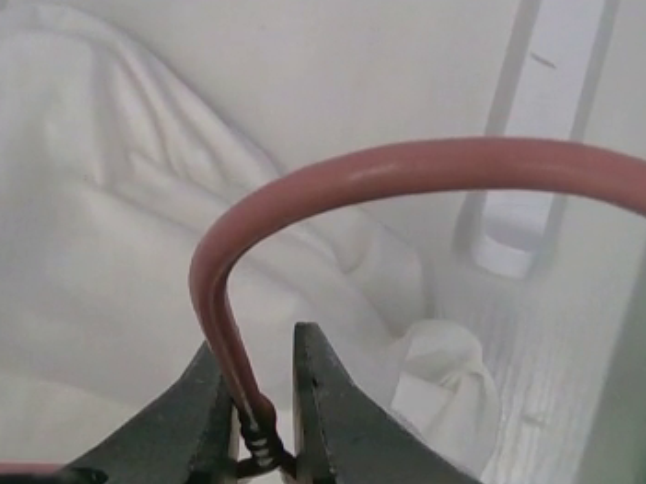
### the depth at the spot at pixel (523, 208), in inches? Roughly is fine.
About 13in.

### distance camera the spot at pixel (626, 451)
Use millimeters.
The spot at pixel (626, 451) sits about 329mm away.

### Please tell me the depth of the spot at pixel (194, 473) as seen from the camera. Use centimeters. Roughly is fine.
Its depth is about 8cm.

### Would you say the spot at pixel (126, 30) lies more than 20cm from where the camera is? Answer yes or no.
yes

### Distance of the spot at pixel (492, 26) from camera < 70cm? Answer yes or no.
yes

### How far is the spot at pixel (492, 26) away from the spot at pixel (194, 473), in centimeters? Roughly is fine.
About 32cm.

